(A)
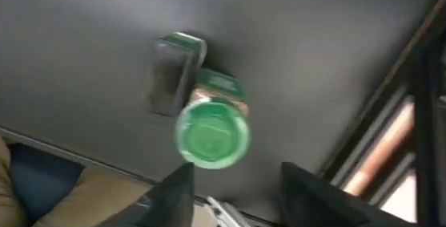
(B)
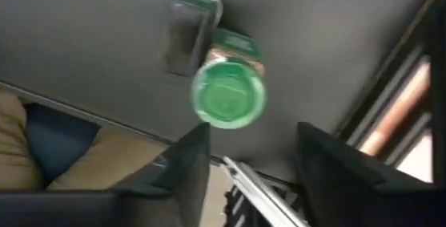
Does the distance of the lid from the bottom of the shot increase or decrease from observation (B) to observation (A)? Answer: Decrease
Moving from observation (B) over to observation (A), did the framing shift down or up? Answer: Up
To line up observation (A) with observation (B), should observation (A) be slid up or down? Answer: Up
